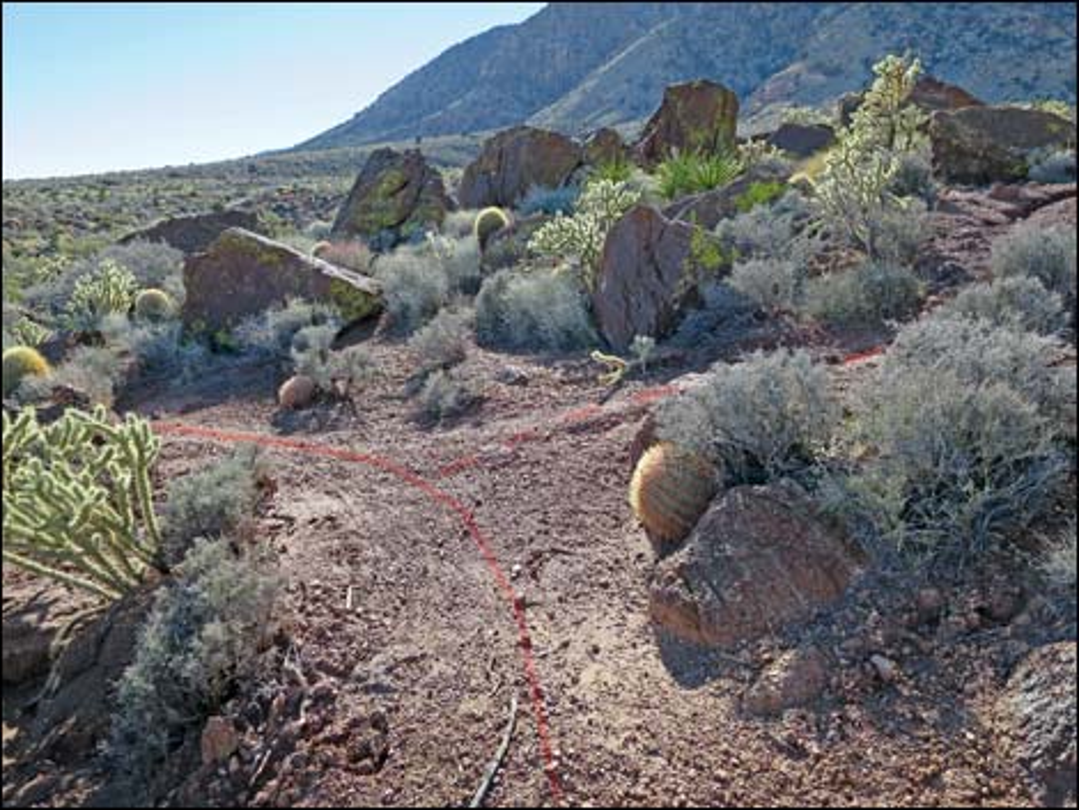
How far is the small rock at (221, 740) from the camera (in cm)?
409.0
